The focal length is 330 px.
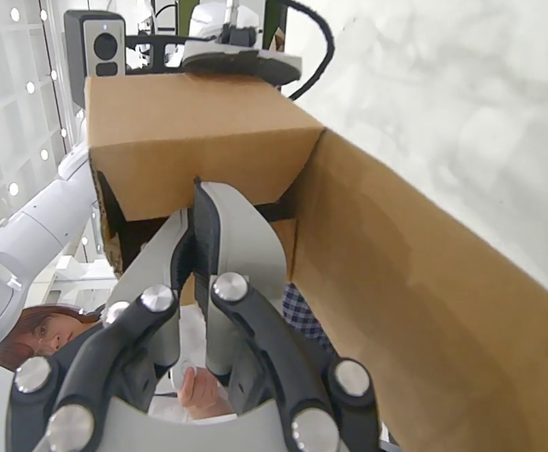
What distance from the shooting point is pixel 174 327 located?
0.083m

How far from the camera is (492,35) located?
0.752 ft

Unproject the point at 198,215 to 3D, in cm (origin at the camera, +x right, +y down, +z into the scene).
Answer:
(-2.8, -0.4, 11.5)

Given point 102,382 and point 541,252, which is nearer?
point 102,382

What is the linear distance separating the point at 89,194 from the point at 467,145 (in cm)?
49.1

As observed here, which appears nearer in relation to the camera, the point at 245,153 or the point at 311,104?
the point at 245,153

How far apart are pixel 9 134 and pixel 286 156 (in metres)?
6.728

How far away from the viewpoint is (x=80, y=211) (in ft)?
1.547

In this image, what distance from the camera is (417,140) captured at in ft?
1.022

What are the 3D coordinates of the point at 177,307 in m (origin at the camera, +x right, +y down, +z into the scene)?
(-0.025, 0.021, 0.083)

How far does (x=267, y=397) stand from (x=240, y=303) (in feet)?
0.070

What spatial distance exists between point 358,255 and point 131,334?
0.292ft

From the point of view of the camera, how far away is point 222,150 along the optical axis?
11.9cm

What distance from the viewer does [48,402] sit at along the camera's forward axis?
5.9 centimetres

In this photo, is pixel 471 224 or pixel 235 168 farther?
pixel 471 224

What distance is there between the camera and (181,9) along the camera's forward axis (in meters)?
0.724

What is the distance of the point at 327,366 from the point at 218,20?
1.054ft

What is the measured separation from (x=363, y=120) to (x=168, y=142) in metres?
0.322

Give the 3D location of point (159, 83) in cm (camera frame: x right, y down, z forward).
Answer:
(-5.1, -6.5, 13.6)

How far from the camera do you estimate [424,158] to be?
0.307m

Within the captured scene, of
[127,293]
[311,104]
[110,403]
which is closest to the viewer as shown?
[110,403]

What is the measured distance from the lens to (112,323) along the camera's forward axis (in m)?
0.073

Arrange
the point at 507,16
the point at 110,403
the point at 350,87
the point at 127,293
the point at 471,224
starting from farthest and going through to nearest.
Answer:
the point at 350,87
the point at 471,224
the point at 507,16
the point at 127,293
the point at 110,403
